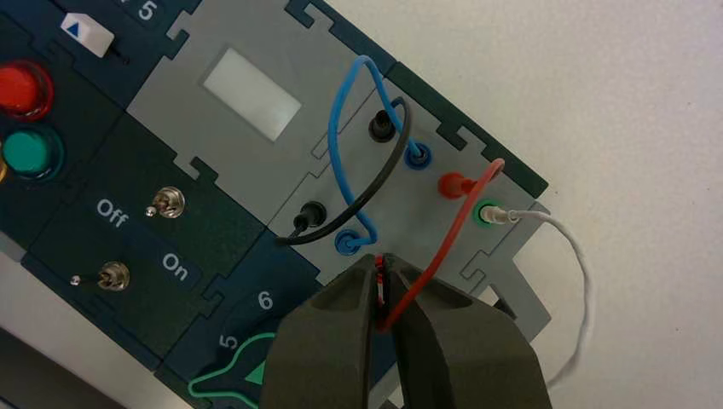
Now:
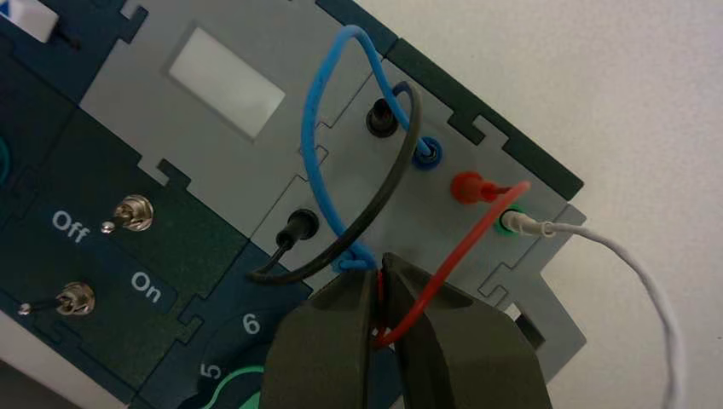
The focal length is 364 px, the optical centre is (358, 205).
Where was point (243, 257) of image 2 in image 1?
[261, 242]
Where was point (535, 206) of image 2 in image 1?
[508, 202]
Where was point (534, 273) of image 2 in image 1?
[507, 259]
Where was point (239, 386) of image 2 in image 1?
[254, 351]
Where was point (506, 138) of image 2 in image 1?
[485, 145]
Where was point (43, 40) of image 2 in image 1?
[100, 55]
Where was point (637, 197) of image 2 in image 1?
[604, 202]
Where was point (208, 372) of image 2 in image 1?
[226, 343]
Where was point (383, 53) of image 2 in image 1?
[383, 73]
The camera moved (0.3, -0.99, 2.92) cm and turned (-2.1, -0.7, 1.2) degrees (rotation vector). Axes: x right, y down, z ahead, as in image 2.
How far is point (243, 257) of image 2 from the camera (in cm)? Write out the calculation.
Match in image 1: (261, 242)
Lens distortion: small
Without the rotation = (261, 242) rotated by (2.1, 0.7, -1.2) degrees = (267, 230)
Disparity in y = 230 - 257 = -27 px
Pixels from centre = 230 - 205 = 25 px
Depth = (focal length * move down - pixels from centre * move ahead) / disparity = (364 * (-0.99) - 25 * 2.92) / (-27) = (-360.36 - 73) / (-27) = -433.36 / (-27) = 16.1 cm
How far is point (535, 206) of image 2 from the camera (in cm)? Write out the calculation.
Match in image 1: (508, 202)
Lens distortion: small
Without the rotation = (508, 202) rotated by (2.1, 0.7, -1.2) degrees = (513, 185)
Disparity in x = 513 - 535 = -22 px
Pixels from centre = 513 - 358 = 155 px
Depth = (focal length * move right - pixels from centre * move ahead) / disparity = (364 * 0.3 - 155 * 2.92) / (-22) = (109.2 - 452.6) / (-22) = -343.4 / (-22) = 15.6 cm
